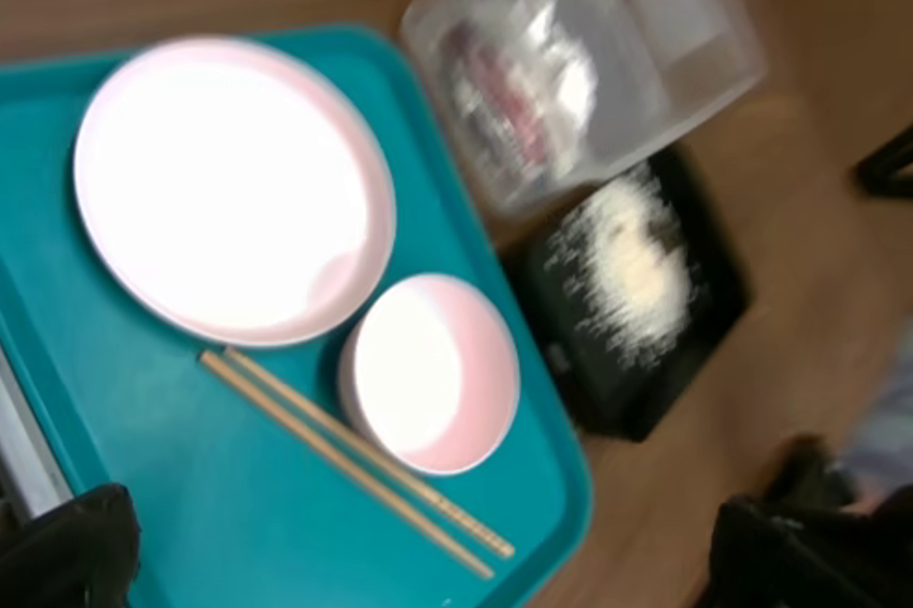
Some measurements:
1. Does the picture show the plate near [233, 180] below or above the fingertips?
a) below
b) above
b) above
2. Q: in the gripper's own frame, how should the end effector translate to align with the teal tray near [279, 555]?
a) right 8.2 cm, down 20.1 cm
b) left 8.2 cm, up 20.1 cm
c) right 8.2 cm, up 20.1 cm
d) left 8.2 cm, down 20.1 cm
d) left 8.2 cm, down 20.1 cm
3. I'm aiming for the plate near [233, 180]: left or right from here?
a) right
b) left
b) left
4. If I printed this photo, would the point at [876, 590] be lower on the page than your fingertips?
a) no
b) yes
b) yes
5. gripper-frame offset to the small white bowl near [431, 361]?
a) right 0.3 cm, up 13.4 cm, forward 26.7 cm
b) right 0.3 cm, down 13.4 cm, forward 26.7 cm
b) right 0.3 cm, down 13.4 cm, forward 26.7 cm
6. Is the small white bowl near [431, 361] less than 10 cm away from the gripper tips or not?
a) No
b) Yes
a) No
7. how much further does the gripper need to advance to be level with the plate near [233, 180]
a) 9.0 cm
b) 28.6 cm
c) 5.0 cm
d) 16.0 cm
b) 28.6 cm
